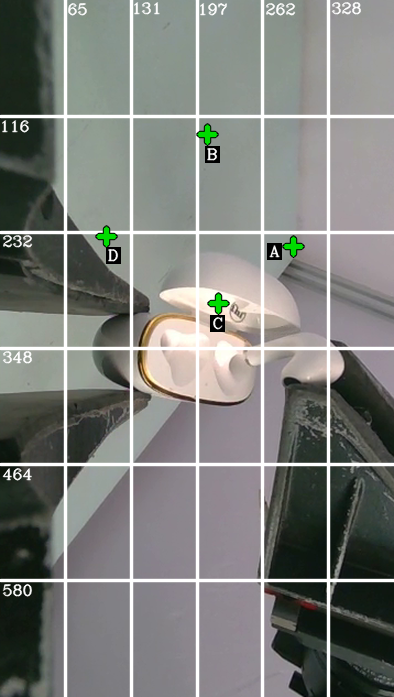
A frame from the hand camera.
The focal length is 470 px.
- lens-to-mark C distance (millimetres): 125
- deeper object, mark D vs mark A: mark A
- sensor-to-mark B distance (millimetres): 511
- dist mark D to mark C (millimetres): 349
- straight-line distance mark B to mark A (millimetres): 372
